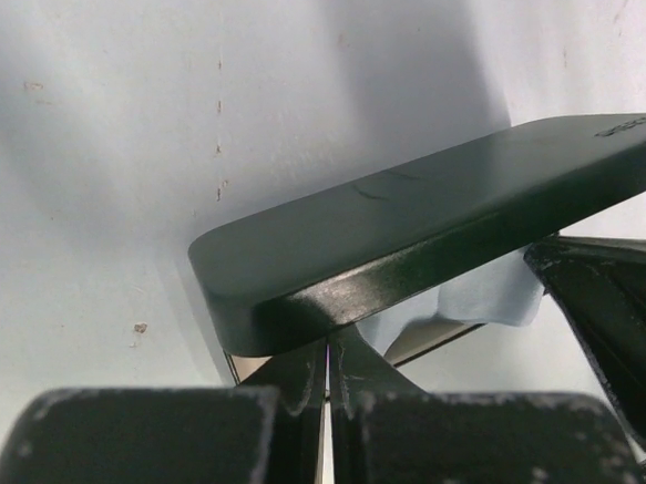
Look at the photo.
**Which is farther from the spot the photo was taken from, point (276,204) or point (542,57)?**
point (542,57)

**Which object lies further away from the lens, point (221,238) or point (172,248)?**
point (172,248)

**How far is point (233,53) from me, looking through this camera?**
157 mm

**Range to point (1,133)?**
137 mm

**Work out how far point (324,67) is from the camera's viewpoint.**
169 mm

